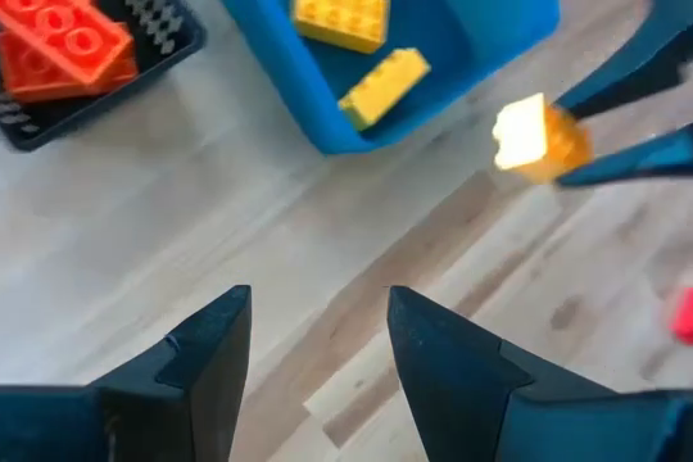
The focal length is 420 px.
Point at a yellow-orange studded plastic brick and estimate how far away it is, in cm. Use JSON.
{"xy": [402, 69], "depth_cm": 28.2}
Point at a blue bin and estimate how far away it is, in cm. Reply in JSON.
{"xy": [470, 34], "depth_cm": 33.2}
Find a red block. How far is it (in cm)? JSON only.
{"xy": [64, 30], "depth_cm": 20.6}
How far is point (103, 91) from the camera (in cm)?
23.9
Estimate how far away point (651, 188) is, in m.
0.39
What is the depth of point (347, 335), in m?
0.30
